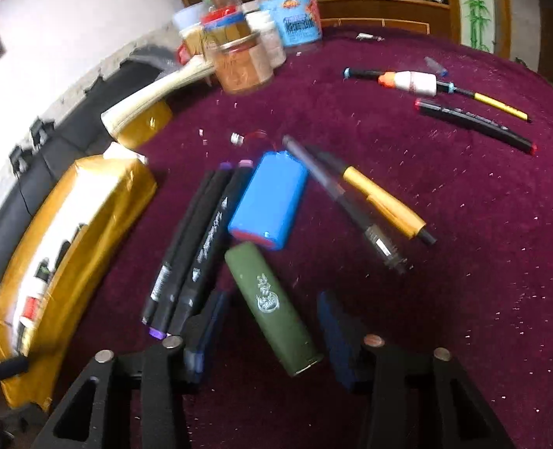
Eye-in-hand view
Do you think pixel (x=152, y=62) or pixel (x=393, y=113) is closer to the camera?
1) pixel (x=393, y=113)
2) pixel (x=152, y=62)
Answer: 1) pixel (x=393, y=113)
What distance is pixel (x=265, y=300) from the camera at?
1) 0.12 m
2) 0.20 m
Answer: 1) 0.12 m
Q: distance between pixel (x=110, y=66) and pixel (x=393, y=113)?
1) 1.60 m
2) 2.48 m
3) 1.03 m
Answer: 1) 1.60 m
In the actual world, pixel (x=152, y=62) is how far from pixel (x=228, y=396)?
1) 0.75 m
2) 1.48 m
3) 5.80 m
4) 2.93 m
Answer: 2) 1.48 m
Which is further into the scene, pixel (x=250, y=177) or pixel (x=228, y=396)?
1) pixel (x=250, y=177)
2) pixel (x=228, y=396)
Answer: 1) pixel (x=250, y=177)
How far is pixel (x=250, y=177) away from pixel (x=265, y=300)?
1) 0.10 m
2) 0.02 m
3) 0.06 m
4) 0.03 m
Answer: 1) 0.10 m
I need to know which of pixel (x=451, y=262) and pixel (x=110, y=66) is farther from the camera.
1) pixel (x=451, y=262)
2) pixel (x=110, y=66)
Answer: 2) pixel (x=110, y=66)
